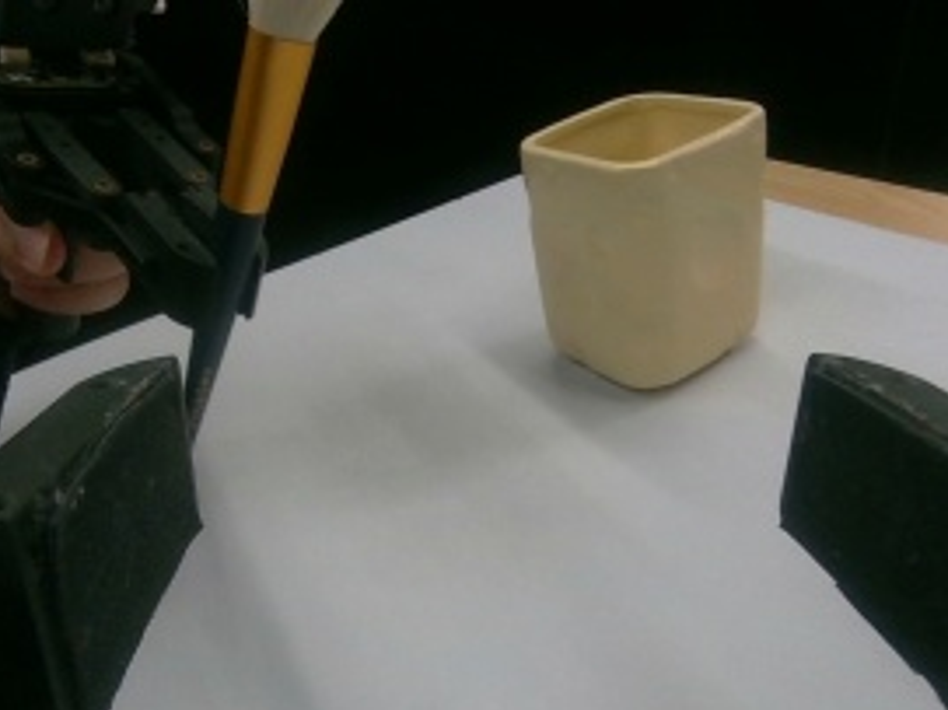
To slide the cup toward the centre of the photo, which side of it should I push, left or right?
Right.
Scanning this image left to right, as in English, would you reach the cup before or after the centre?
After.
